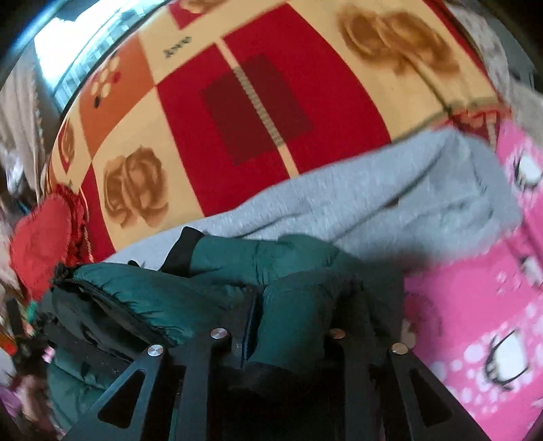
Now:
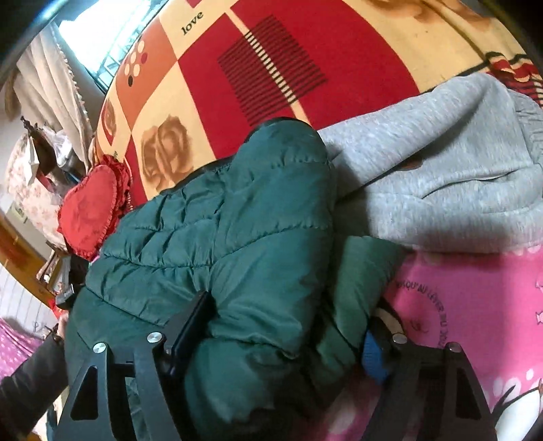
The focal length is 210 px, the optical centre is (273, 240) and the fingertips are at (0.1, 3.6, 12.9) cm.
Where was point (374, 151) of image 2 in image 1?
[368, 197]
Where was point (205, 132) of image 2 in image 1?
[184, 167]
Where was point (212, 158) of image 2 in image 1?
[191, 196]
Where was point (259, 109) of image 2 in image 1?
[244, 149]
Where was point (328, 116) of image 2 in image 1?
[314, 160]
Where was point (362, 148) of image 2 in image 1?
[358, 194]
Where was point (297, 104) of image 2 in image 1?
[284, 147]
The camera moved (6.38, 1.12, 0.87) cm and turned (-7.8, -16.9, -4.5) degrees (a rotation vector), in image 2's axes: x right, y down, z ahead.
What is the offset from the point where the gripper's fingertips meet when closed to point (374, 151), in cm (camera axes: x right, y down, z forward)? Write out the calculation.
Match in image 1: (368, 197)
Lens distortion: noticeable, but triangulation still works here
Corrected for the turn = (368, 197) rotated by (7.8, 16.9, 4.5) degrees = (469, 165)
Disparity in x = 469 - 374 = 95 px
Pixels from centre = 469 - 273 = 196 px
Depth = (focal length × move right - pixels from centre × move ahead) / disparity = (210 × 6.38 - 196 × 0.87) / 95 = (1339.8 - 170.52) / 95 = 1169.28 / 95 = 12.3 cm
Right of the camera ≈ 7.0 cm
Down from the camera ≈ -6.2 cm
From the fingertips = (right, down, depth) - fingertips = (7.0, -6.2, 12.3) - (0.1, 3.6, 12.9) = (6.9, -9.8, -0.6) cm
If I closed now, would that point be between the fingertips? no
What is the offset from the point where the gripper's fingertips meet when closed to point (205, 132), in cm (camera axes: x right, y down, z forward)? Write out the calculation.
Match in image 1: (184, 167)
Lens distortion: noticeable, but triangulation still works here
Corrected for the turn = (184, 167) rotated by (7.8, 16.9, 4.5) degrees = (255, 135)
Disparity in x = 255 - 205 = 50 px
Pixels from centre = 255 - 273 = -18 px
Depth = (focal length × move right - pixels from centre × move ahead) / disparity = (210 × 6.38 - (-18) × 0.87) / 50 = (1339.8 - (-15.66)) / 50 = 1355.46 / 50 = 27.1 cm
Right of the camera ≈ -10.1 cm
Down from the camera ≈ -16.2 cm
From the fingertips = (right, down, depth) - fingertips = (-10.1, -16.2, 27.1) - (0.1, 3.6, 12.9) = (-10.2, -19.8, 14.2) cm
If I closed now, would that point be between the fingertips? no
